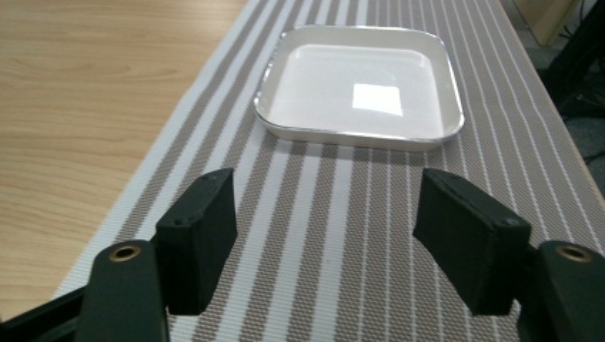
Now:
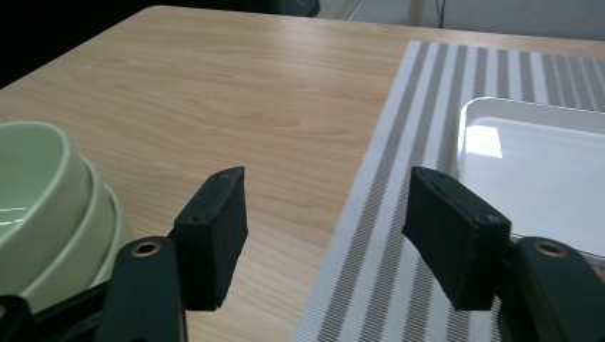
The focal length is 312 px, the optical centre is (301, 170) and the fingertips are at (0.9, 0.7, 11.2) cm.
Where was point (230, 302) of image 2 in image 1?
[19, 236]
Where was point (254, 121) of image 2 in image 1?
[82, 72]
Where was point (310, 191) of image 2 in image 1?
[128, 126]
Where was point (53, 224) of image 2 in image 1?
out of view
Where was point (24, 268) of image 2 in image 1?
out of view
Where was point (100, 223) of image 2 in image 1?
out of view
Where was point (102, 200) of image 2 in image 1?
out of view
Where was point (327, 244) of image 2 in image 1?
[135, 169]
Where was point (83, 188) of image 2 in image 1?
out of view
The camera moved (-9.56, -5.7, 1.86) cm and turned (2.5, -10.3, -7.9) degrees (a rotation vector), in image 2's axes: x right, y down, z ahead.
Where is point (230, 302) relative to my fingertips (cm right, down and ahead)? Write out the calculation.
In image 1: (19, 236)
Lens distortion: small
Corrected for the turn = (19, 236) rotated by (-2.5, 10.3, 7.9) degrees = (100, 210)
Shift in x = 100 - 230 = -130 px
Pixels from centre = 100 - 301 = -201 px
Depth = (focal length * move right - pixels from centre * move ahead) / shift = (312 * (-9.56) - (-201) * 1.86) / (-130) = (-2982.72 - (-373.86)) / (-130) = -2608.86 / (-130) = 20.1 cm
Right of the camera = (x - centre x) * depth / focal length = (230 - 301) * 20.1 / 312 = -4.6 cm
Down from the camera = (y - centre y) * depth / focal length = (302 - 170) * 20.1 / 312 = 8.5 cm
From the fingertips = (right, down, depth) - fingertips = (-4.6, 8.5, 20.1) - (0.9, 0.7, 11.2) = (-5.5, 7.8, 8.9) cm
Would closing now pinch that exact spot? no
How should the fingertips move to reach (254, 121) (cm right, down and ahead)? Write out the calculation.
In image 1: (82, 72)
Lens distortion: small
Corrected for the turn = (82, 72) rotated by (-2.5, 10.3, 7.9) degrees = (172, 73)
Shift in x = 172 - 254 = -82 px
Pixels from centre = 172 - 301 = -129 px
Depth = (focal length * move right - pixels from centre * move ahead) / shift = (312 * (-9.56) - (-129) * 1.86) / (-82) = (-2982.72 - (-239.94)) / (-82) = -2742.78 / (-82) = 33.4 cm
Right of the camera = (x - centre x) * depth / focal length = (254 - 301) * 33.4 / 312 = -5.0 cm
Down from the camera = (y - centre y) * depth / focal length = (121 - 170) * 33.4 / 312 = -5.2 cm
From the fingertips = (right, down, depth) - fingertips = (-5.0, -5.2, 33.4) - (0.9, 0.7, 11.2) = (-5.9, -5.9, 22.2) cm
Would closing now pinch that exact spot? no
